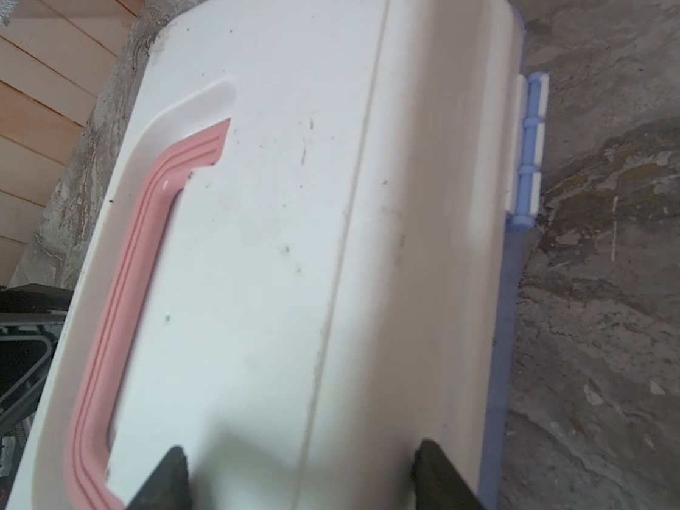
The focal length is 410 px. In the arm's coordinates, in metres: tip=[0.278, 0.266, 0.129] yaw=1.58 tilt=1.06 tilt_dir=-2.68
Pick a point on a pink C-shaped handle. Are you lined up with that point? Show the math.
Pink C-shaped handle: pixel (128, 295)
Where the gripper would land if lowered straight down: (288, 469)
Gap right in the image ≈ -0.071 m
Gap up in the image ≈ 0.052 m
Image right, in the arm's axes = (cos(yaw), sin(yaw)) = (cos(1.58), sin(1.58)) = (-0.009, 1.000)
Image up, in the arm's axes = (-sin(yaw), cos(yaw)) = (-1.000, -0.009)
Move = gap right * image right + gap up * image up = -0.071 * (-0.009, 1.000) + 0.052 * (-1.000, -0.009) = (-0.051, -0.071) m
New position = tip + move = (0.278, 0.266) + (-0.051, -0.071) = (0.227, 0.195) m
Distance to move = sqrt((-0.051)^2 + (-0.071)^2) = 0.087 m
Lined up (within 0.02 m)? 0.087 >= 0.02, so no
